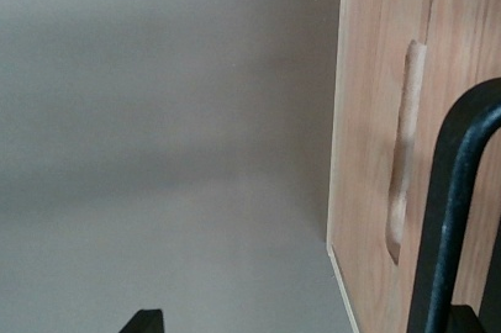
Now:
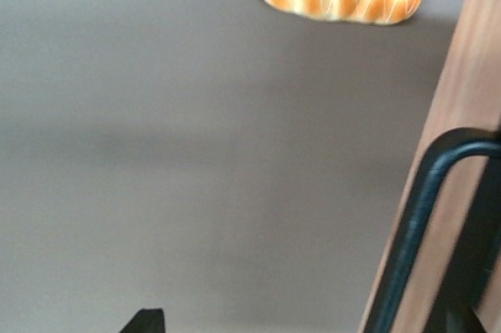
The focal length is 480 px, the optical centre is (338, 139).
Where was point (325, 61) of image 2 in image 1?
out of view
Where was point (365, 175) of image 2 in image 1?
[108, 144]
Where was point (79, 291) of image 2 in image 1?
out of view
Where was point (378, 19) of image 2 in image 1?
out of view
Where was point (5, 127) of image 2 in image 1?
out of view
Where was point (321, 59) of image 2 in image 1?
out of view
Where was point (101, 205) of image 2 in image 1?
out of view
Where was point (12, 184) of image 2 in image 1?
out of view
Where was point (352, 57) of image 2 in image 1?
out of view
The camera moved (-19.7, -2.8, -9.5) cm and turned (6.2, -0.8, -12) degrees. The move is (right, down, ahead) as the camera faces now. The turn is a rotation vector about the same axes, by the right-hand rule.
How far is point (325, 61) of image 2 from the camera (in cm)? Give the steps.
In image 1: out of view, so can't triangulate
Estimated depth ≈ 41.6 cm
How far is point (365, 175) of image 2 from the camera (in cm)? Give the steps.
In image 1: (108, 144)
Lens distortion: small
With the camera's turn undone = (108, 144) rotated by (-6.2, 0.8, 12) degrees = (114, 148)
Disparity in x = 114 - 365 = -251 px
Pixels from centre = 114 - 338 = -224 px
Depth = (focal length · move right - pixels from centre · move ahead) / disparity = (480 · (-19.7) - (-224) · (-9.5)) / (-251) = (-9456 - 2128) / (-251) = -11584 / (-251) = 46.2 cm
